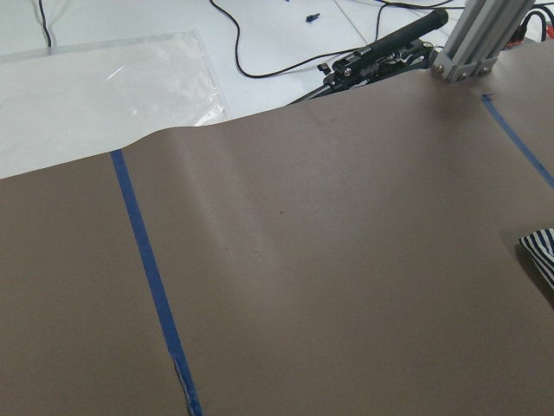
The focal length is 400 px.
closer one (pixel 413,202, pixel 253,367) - Pixel 253,367.
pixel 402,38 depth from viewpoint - 57 centimeters.
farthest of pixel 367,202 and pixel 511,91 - Pixel 511,91.
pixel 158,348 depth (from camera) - 30 centimeters.
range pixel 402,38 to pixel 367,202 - 32 centimeters.
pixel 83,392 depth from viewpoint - 28 centimeters.
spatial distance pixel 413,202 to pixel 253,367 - 21 centimeters.
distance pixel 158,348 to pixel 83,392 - 6 centimeters.
